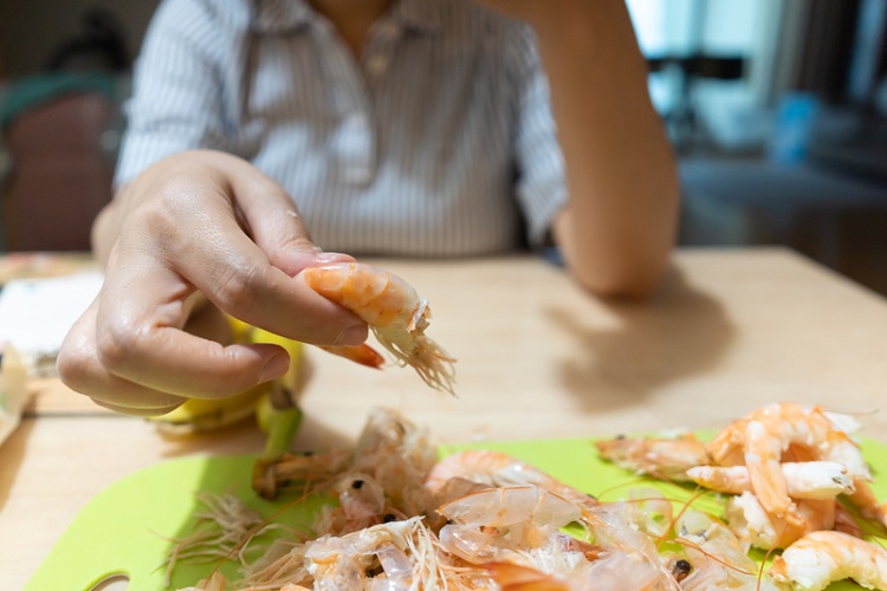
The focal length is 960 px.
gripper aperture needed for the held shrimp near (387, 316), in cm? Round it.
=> roughly 2 centimetres
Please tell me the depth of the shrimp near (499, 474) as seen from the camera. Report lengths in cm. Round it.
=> Estimated at 38 centimetres.
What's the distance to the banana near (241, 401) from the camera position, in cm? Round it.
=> Roughly 44 centimetres from the viewpoint.
